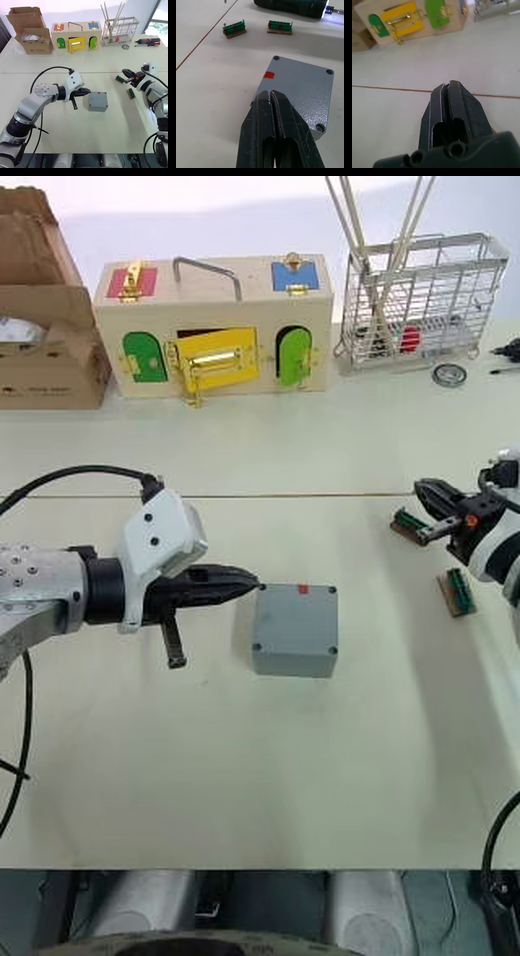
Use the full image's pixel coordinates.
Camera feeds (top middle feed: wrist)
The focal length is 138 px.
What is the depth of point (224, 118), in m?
0.181
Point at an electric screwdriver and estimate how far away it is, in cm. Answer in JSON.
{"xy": [290, 6], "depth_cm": 30.3}
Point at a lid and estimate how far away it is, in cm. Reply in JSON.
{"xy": [301, 88], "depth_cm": 14.2}
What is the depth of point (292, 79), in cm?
14.9
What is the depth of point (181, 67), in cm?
23.7
